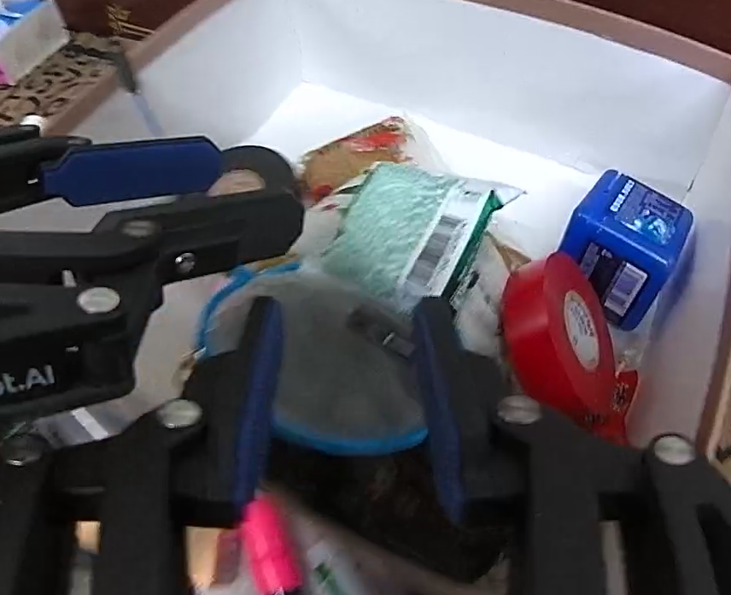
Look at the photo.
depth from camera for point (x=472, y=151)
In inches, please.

It's about 12.9 inches away.

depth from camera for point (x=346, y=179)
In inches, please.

It's about 11.8 inches away.

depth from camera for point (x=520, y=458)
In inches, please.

It's about 3.0 inches away.

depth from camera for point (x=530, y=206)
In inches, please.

It's about 11.7 inches away.

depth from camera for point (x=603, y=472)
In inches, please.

It's about 2.9 inches away.

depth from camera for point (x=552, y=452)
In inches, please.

It's about 2.9 inches away.

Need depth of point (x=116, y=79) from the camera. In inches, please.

It's about 9.0 inches away.

